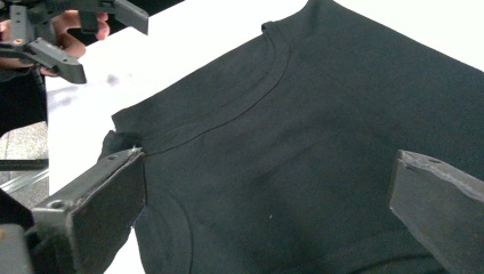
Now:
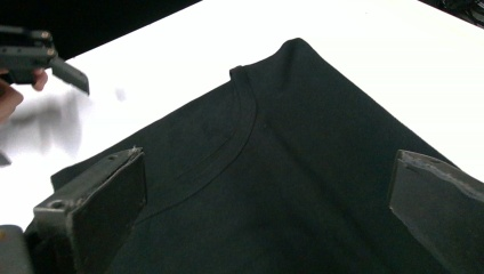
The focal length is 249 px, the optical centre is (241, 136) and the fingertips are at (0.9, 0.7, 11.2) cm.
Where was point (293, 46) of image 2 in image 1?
[318, 1]
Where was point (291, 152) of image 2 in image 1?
[325, 77]
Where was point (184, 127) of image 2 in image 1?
[224, 71]
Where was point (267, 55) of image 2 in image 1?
[294, 12]
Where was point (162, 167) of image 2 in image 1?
[209, 99]
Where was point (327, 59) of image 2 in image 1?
[349, 9]
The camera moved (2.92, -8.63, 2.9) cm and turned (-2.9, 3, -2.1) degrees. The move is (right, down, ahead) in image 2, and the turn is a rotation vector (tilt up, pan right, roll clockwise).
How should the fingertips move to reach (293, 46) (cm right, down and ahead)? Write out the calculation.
Match in image 1: (318, 1)
Lens distortion: small
With the camera's turn undone = (318, 1) rotated by (2.9, -3, 2.1) degrees = (311, -11)
Shift in y = -11 - 46 = -57 px
Pixels from centre = -11 - 136 = -147 px
Depth = (focal length · move down - pixels from centre · move ahead) / shift = (249 · (-8.63) - (-147) · 2.9) / (-57) = (-2148.87 - (-426.3)) / (-57) = -1722.57 / (-57) = 30.2 cm
Right of the camera ≈ 6.3 cm
Down from the camera ≈ -11.1 cm
From the fingertips = (right, down, depth) - fingertips = (6.3, -11.1, 30.2) - (0.9, 0.7, 11.2) = (5.4, -11.8, 19.0) cm
Would the fingertips close on that exact spot? no
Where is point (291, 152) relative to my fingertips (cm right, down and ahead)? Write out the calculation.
Match in image 1: (325, 77)
Lens distortion: small
With the camera's turn undone = (325, 77) rotated by (2.9, -3, 2.1) degrees = (314, 67)
Shift in y = 67 - 152 = -85 px
Pixels from centre = 67 - 136 = -69 px
Depth = (focal length · move down - pixels from centre · move ahead) / shift = (249 · (-8.63) - (-69) · 2.9) / (-85) = (-2148.87 - (-200.1)) / (-85) = -1948.77 / (-85) = 22.9 cm
Right of the camera = (x - centre x) · depth / focal length = (291 - 241) · 22.9 / 249 = 4.6 cm
Down from the camera = (y - centre y) · depth / focal length = (152 - 136) · 22.9 / 249 = 1.5 cm
From the fingertips = (right, down, depth) - fingertips = (4.6, 1.5, 22.9) - (0.9, 0.7, 11.2) = (3.7, 0.8, 11.7) cm
Would the fingertips close on that exact spot? no
